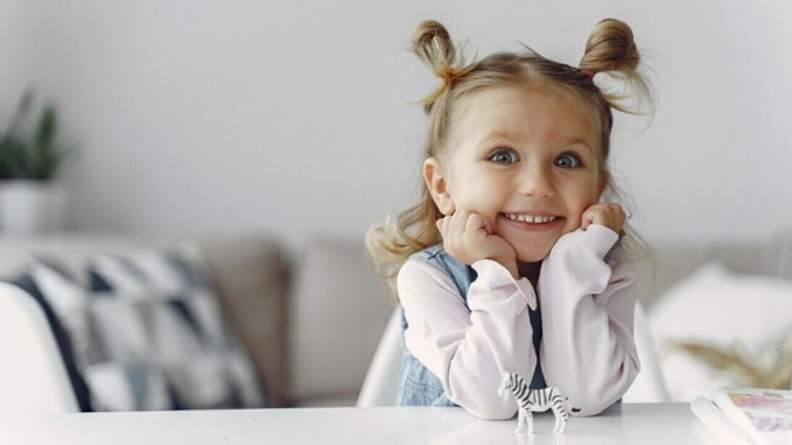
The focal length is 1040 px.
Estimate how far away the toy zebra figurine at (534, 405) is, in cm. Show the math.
Opposite edges: (499, 393), (562, 393)
True span ≈ 4.7 cm
Span in pixels = 562 - 499 = 63 px
Distance from the camera = focal length × true span / span in pixels = 1040 × 4.7 / 63 = 77.6 cm
